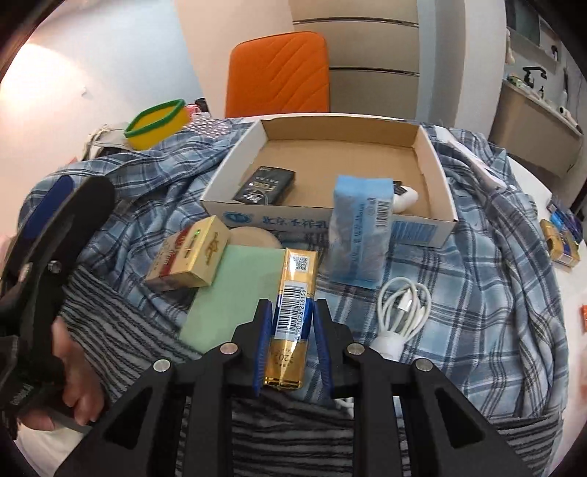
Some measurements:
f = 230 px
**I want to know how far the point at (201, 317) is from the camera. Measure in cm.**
Approximately 15 cm

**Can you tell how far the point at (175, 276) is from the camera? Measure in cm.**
Approximately 16 cm

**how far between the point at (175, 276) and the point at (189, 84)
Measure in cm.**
Approximately 354 cm

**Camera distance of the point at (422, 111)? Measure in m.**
Approximately 1.16 m

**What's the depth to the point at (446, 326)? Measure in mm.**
Approximately 144 mm

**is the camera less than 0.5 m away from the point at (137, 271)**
Yes

